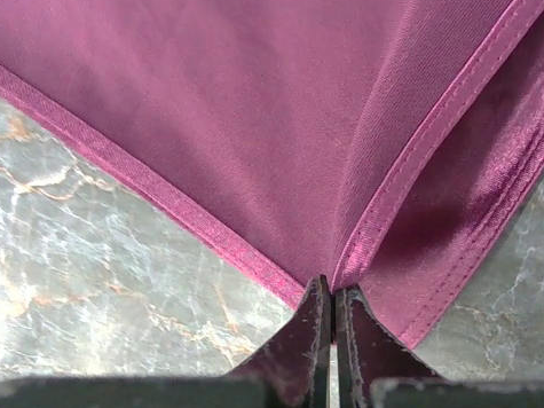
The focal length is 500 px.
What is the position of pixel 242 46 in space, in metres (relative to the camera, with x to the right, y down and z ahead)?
(-0.010, -0.058, 0.190)

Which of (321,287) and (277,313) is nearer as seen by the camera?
(321,287)

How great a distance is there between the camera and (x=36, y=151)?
242 mm

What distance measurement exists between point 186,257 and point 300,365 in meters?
0.135

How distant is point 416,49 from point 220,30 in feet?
0.249

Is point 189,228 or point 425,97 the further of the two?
point 189,228

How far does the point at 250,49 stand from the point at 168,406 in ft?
0.559

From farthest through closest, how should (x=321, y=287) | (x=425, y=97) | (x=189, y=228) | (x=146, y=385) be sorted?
1. (x=189, y=228)
2. (x=425, y=97)
3. (x=321, y=287)
4. (x=146, y=385)

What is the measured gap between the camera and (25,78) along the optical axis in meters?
0.240

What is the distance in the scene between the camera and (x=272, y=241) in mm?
194

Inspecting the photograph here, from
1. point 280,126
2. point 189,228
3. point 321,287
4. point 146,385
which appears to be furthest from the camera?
point 189,228

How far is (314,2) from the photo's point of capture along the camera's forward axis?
17.5 centimetres

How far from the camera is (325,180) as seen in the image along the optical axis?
0.596 feet

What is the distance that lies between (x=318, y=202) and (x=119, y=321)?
0.367 feet

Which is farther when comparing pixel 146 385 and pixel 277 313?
pixel 277 313

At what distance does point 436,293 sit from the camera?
16.3cm

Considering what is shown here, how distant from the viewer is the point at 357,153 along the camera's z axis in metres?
0.171

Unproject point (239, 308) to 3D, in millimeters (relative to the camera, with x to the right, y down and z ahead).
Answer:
(-12, 42, 202)

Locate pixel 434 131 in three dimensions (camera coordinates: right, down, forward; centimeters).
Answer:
(5.3, -2.4, 15.6)

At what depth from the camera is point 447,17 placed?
152mm

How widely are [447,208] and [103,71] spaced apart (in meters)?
0.152

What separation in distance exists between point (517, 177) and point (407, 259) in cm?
4.5

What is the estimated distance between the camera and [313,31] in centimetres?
17.7
